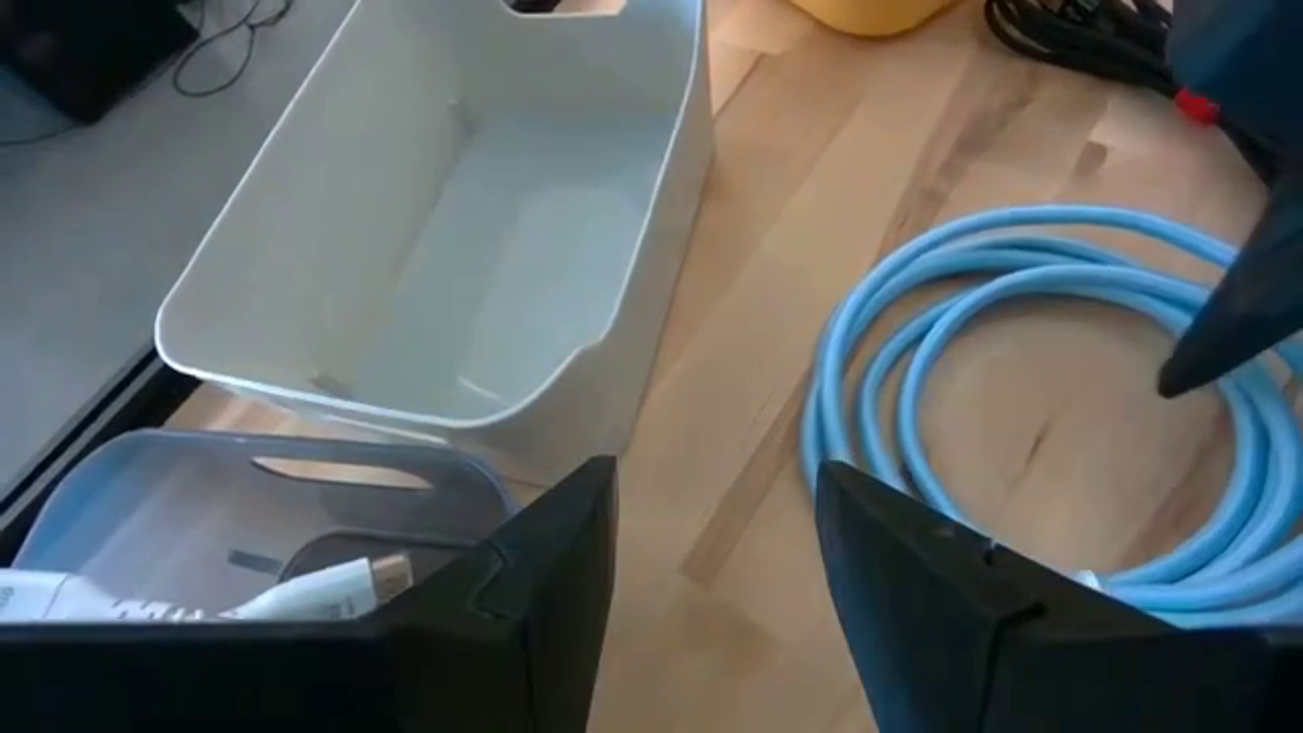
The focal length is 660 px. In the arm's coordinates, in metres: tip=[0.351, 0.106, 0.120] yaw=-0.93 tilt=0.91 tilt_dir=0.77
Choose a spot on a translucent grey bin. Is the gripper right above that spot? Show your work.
Translucent grey bin: at (174, 520)
Spot straight below the gripper: (752, 620)
Error right in the image ~ -0.161 m
Error up in the image ~ 0.022 m
Image right, in the arm's axes = (cos(yaw), sin(yaw)) = (cos(-0.93), sin(-0.93)) = (0.598, -0.802)
Image up, in the arm's axes = (-sin(yaw), cos(yaw)) = (0.802, 0.598)
Move = error right * image right + error up * image up = -0.161 * (0.598, -0.802) + 0.022 * (0.802, 0.598) = (-0.079, 0.142) m
Goal = tip + move = (0.351, 0.106) + (-0.079, 0.142) = (0.272, 0.248) m
Distance to move = sqrt((-0.079)**2 + 0.142**2) = 0.162 m
Lined up (within 0.02 m)? 0.162 >= 0.02, so no
